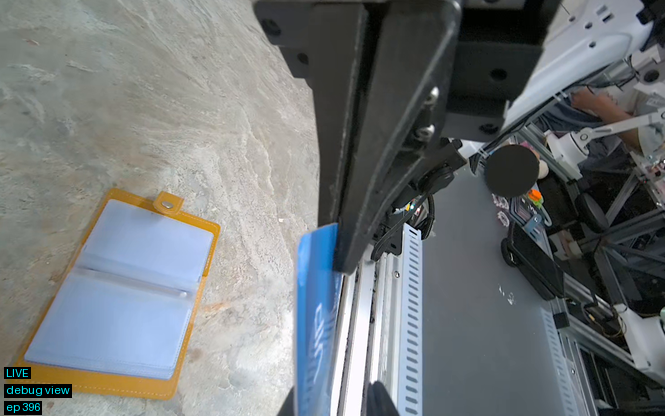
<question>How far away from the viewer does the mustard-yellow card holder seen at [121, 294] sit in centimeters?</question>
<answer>25.1 centimeters</answer>
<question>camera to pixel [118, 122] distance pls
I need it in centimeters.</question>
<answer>33.3 centimeters</answer>
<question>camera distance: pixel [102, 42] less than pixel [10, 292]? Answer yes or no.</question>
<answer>No</answer>
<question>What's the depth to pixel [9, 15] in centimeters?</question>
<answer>32.7 centimeters</answer>
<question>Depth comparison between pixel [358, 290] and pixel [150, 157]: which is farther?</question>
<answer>Pixel [358, 290]</answer>
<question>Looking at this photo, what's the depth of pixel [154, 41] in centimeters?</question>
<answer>41.3 centimeters</answer>
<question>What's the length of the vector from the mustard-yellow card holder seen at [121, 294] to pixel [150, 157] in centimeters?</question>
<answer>14.4 centimeters</answer>
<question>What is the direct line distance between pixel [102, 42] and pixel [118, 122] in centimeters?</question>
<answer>11.1 centimeters</answer>
